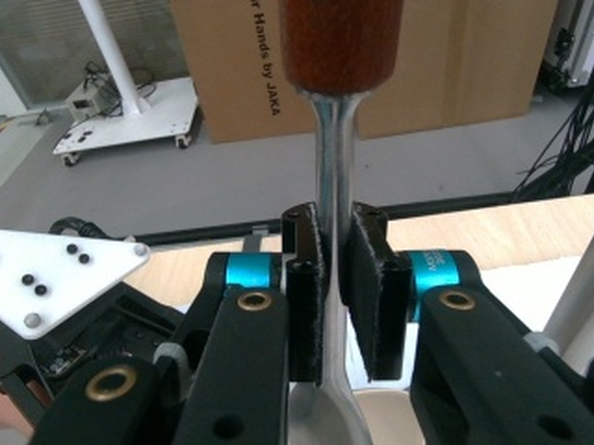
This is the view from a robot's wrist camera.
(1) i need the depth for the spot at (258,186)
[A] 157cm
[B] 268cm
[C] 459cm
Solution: A
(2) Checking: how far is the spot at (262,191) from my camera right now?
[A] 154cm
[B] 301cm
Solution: A
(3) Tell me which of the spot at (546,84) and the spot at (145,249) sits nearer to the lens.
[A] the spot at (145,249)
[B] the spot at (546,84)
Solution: A
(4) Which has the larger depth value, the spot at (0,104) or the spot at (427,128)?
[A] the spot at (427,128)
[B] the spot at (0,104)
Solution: B
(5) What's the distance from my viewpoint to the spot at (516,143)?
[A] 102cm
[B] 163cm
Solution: B
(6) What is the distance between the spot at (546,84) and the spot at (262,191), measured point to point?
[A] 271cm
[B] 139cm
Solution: B
